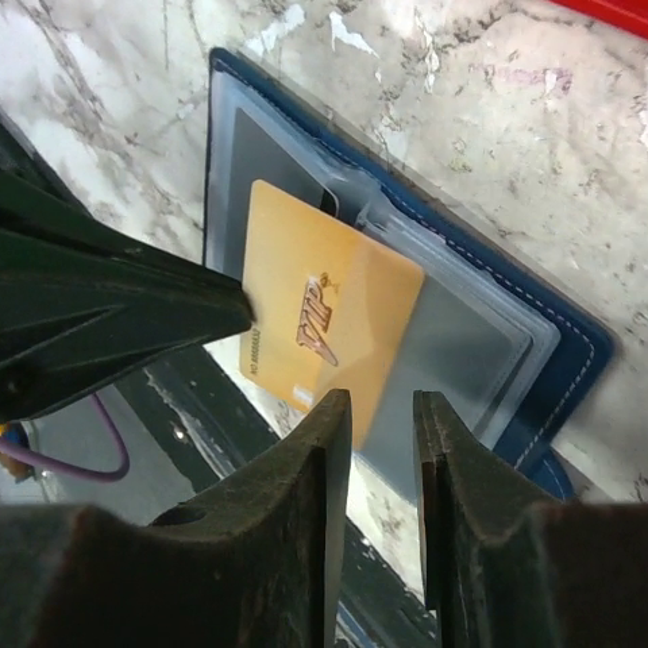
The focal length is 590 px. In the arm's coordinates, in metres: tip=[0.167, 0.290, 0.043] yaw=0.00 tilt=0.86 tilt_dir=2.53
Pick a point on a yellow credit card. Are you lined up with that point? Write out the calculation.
Yellow credit card: pixel (332, 286)
Going straight down, the gripper lands at: (438, 370)
Gap right in the picture ≈ -0.032 m
Gap up in the picture ≈ 0.020 m
Picture right, in the arm's axes = (cos(yaw), sin(yaw)) = (cos(0.00), sin(0.00)) = (1.000, 0.000)
Picture up, in the arm's axes = (-sin(yaw), cos(yaw)) = (0.000, 1.000)
Move = gap right × picture right + gap up × picture up = -0.032 × (1.000, 0.000) + 0.020 × (0.000, 1.000) = (-0.032, 0.020) m
Goal = tip + move = (0.167, 0.290) + (-0.032, 0.020) = (0.135, 0.310) m
Length of the move = √((-0.032)² + 0.020²) = 0.038 m
Lined up (within 0.02 m)? 0.038 ≥ 0.02, so no
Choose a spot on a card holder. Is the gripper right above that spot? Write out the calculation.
Card holder: pixel (348, 172)
Going straight down, the gripper lands at: (438, 370)
Gap right in the picture ≈ -0.033 m
Gap up in the picture ≈ 0.051 m
Picture right, in the arm's axes = (cos(yaw), sin(yaw)) = (cos(0.00), sin(0.00)) = (1.000, 0.000)
Picture up, in the arm's axes = (-sin(yaw), cos(yaw)) = (0.000, 1.000)
Move = gap right × picture right + gap up × picture up = -0.033 × (1.000, 0.000) + 0.051 × (0.000, 1.000) = (-0.033, 0.051) m
Goal = tip + move = (0.167, 0.290) + (-0.033, 0.051) = (0.134, 0.341) m
Length of the move = √((-0.033)² + 0.051²) = 0.061 m
Lined up (within 0.02 m)? 0.061 ≥ 0.02, so no
